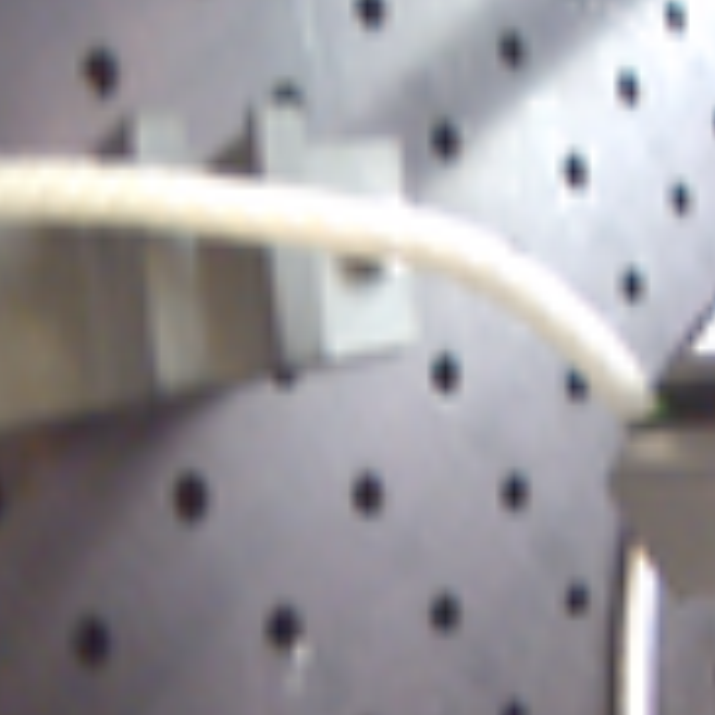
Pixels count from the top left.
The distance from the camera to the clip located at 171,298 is 0.137m.
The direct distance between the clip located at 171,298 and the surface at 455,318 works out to 0.074m.
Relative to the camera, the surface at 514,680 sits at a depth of 0.201m.
